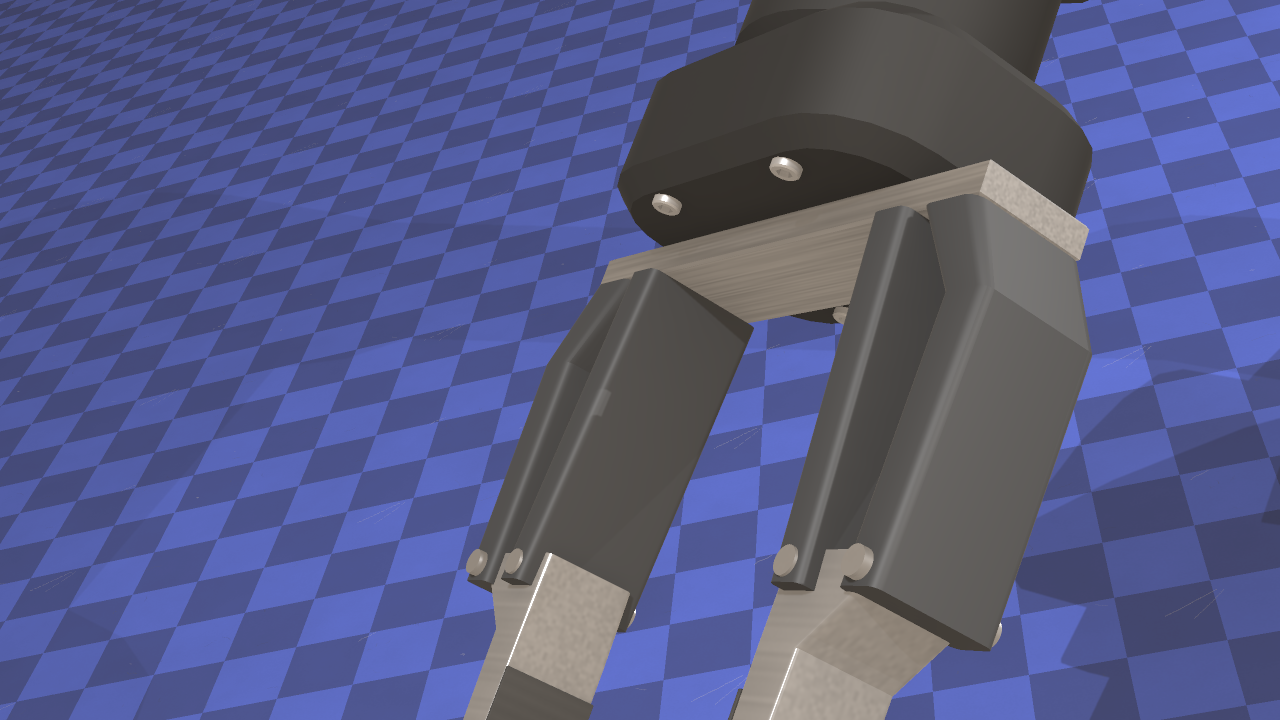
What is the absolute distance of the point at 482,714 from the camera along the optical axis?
12.37 inches

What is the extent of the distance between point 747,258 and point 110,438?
31.73 inches

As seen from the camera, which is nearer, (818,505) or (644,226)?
(818,505)

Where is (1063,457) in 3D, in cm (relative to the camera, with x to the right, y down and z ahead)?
(17.1, 3.9, 77.2)

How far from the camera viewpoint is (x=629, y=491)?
33.0 centimetres

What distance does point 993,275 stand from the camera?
254mm

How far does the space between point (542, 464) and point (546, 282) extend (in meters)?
0.725

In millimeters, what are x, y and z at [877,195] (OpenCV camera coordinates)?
(36, -25, 286)

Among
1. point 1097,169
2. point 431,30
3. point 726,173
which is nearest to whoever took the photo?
point 726,173

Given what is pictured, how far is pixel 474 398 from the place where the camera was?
0.968 m

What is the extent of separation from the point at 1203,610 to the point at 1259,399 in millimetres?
132

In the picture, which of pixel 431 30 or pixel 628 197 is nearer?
pixel 628 197

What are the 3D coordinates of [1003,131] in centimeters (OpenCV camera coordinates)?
(5.4, -3.4, 28.6)

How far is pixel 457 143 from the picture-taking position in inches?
51.05

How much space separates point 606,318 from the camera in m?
0.345

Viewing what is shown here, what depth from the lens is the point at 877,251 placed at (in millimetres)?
275

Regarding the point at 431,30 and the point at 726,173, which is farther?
the point at 431,30

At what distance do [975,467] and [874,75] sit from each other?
0.211 feet

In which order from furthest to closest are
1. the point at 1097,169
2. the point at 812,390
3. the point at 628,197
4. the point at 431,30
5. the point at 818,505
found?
1. the point at 431,30
2. the point at 1097,169
3. the point at 812,390
4. the point at 628,197
5. the point at 818,505

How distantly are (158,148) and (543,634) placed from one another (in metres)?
1.238

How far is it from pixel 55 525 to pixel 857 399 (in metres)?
0.798

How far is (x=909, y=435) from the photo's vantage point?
9.81 inches

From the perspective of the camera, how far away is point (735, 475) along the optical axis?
2.735ft
